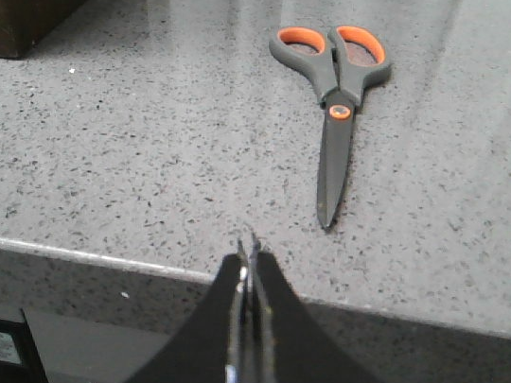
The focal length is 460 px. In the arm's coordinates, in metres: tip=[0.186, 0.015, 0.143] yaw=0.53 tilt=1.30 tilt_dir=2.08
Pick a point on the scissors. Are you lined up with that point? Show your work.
Scissors: pixel (369, 70)
Going straight down, the gripper lands at: (248, 372)
Gap right in the picture ≈ 0.075 m
Gap up in the picture ≈ 0.185 m
Picture right, in the arm's axes = (cos(yaw), sin(yaw)) = (cos(0.53), sin(0.53)) = (0.863, 0.506)
Picture up, in the arm's axes = (-sin(yaw), cos(yaw)) = (-0.506, 0.863)
Move = gap right * picture right + gap up * picture up = 0.075 * (0.863, 0.506) + 0.185 * (-0.506, 0.863) = (-0.029, 0.198) m
Goal = tip + move = (0.186, 0.015) + (-0.029, 0.198) = (0.157, 0.213) m
Length of the move = sqrt((-0.029)^2 + 0.198^2) = 0.200 m
Lined up (within 0.02 m)? 0.200 >= 0.02, so no
